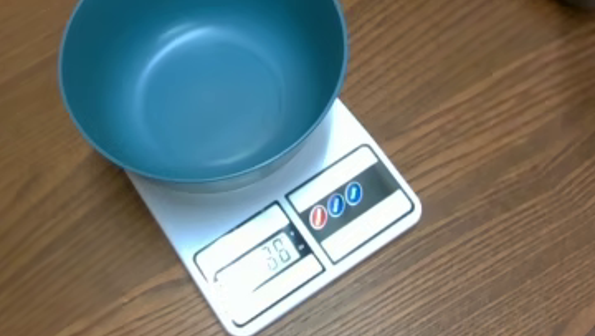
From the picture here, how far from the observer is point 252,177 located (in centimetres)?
29.7

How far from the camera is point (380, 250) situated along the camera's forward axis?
367 mm

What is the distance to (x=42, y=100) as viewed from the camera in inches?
16.09

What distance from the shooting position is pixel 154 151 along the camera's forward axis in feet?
1.145

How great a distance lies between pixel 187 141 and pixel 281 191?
7.1 centimetres

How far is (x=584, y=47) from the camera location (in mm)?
434

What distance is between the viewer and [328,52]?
331mm

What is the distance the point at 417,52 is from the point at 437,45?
16mm

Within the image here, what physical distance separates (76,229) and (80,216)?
0.033ft

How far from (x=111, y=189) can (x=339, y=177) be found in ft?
0.537

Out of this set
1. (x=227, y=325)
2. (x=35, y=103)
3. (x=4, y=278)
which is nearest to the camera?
(x=227, y=325)

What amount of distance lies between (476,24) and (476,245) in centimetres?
17.8

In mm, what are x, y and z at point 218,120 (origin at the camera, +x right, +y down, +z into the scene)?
(-54, -32, 365)

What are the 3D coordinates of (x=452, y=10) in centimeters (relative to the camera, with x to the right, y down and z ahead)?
(11.9, -12.2, 44.6)

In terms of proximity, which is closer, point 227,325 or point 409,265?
point 227,325

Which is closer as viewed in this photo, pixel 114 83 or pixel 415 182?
pixel 114 83

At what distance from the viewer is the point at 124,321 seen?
342mm

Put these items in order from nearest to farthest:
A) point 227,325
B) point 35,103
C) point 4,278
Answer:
point 227,325, point 4,278, point 35,103

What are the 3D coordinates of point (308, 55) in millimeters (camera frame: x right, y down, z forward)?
(6, -73, 360)

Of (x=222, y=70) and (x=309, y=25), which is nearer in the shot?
(x=309, y=25)

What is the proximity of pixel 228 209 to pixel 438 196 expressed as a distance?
14.5 centimetres

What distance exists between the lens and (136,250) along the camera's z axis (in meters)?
0.361

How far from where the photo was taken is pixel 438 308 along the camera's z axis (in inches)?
13.89
